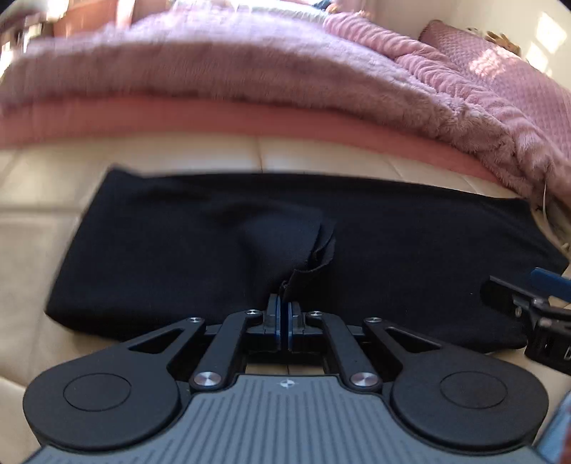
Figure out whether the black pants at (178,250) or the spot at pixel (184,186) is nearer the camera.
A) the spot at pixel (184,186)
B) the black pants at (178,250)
B) the black pants at (178,250)
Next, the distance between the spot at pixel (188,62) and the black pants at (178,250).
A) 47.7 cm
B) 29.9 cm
B) 29.9 cm
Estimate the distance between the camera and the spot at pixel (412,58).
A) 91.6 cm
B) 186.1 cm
A) 91.6 cm
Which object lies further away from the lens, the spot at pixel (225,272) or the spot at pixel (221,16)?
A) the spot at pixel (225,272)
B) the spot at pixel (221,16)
B) the spot at pixel (221,16)
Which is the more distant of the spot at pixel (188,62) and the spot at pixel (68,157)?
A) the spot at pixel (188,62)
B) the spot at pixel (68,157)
A) the spot at pixel (188,62)
